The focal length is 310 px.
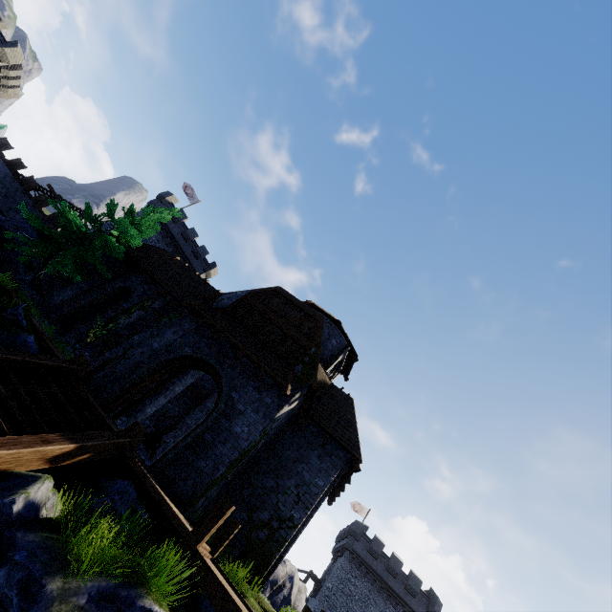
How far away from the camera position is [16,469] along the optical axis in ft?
18.2

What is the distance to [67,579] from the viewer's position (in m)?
4.42

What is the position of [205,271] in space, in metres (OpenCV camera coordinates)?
(-13.17, -4.56, 39.94)

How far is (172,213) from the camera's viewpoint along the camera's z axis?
66.3ft

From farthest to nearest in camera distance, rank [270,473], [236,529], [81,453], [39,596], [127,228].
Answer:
1. [127,228]
2. [270,473]
3. [236,529]
4. [81,453]
5. [39,596]

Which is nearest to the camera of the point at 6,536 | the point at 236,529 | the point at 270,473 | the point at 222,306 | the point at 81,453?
the point at 6,536

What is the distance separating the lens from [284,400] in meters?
11.7

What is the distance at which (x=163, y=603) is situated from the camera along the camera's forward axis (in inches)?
208

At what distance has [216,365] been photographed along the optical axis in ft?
39.8

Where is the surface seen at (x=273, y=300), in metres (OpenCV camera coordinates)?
(-1.60, -0.26, 15.26)

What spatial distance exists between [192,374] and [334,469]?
815 centimetres

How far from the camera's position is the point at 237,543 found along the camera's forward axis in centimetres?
1105

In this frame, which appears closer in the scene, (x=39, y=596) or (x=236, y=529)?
(x=39, y=596)

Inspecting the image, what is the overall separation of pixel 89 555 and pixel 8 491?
1.73m

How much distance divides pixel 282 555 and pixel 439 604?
3657cm

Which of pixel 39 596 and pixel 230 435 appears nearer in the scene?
pixel 39 596

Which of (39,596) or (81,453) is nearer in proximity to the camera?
(39,596)

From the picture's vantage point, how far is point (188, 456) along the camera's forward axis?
1009cm

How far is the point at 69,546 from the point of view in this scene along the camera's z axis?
4.60 metres

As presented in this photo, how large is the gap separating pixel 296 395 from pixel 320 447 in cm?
342

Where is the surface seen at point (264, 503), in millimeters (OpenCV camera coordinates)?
(-1627, 7724, 11969)

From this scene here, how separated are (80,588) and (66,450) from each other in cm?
267

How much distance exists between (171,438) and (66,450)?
13157mm
